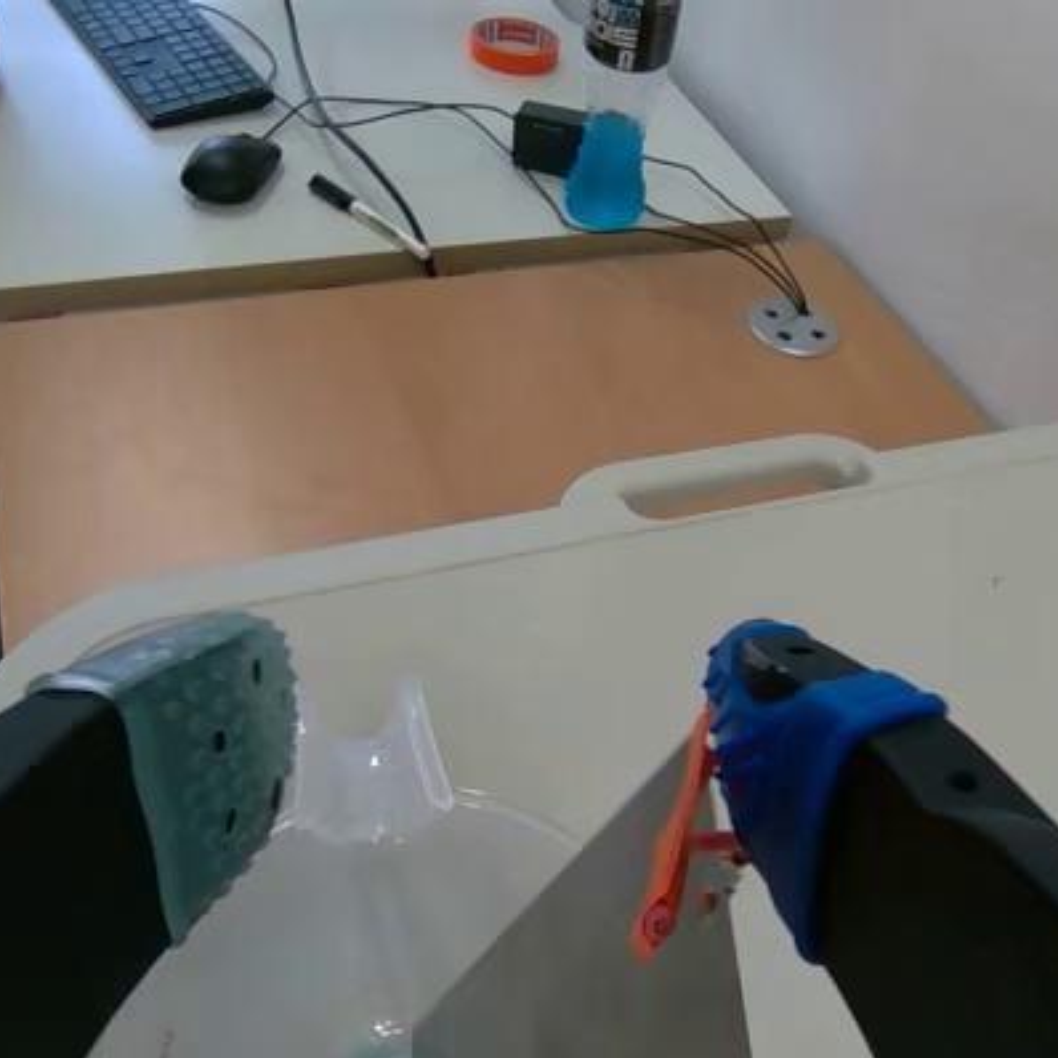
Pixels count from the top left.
the black mouse how wide
I need it in cm. No need to be exact. Spell it out.
seven centimetres

